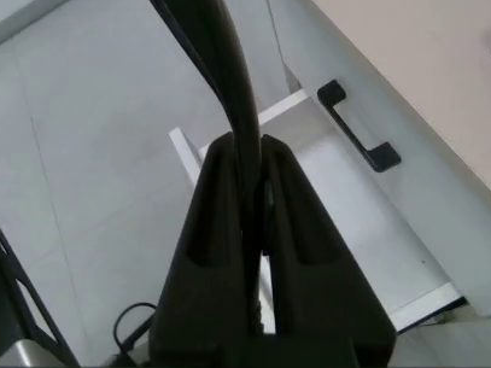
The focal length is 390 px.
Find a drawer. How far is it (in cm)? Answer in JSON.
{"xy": [385, 249], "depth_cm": 57.2}
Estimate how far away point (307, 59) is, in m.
0.425
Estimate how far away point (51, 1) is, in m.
1.617
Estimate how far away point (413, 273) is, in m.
0.548
